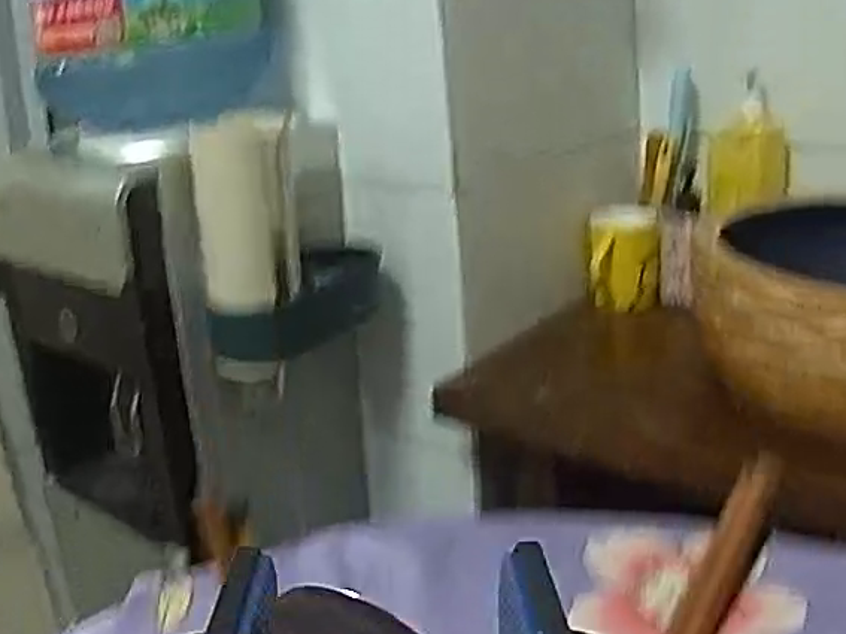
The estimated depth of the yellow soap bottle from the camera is 40 inches.
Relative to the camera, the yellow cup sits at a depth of 42 inches.
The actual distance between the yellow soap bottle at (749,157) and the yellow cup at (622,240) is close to 7 inches.
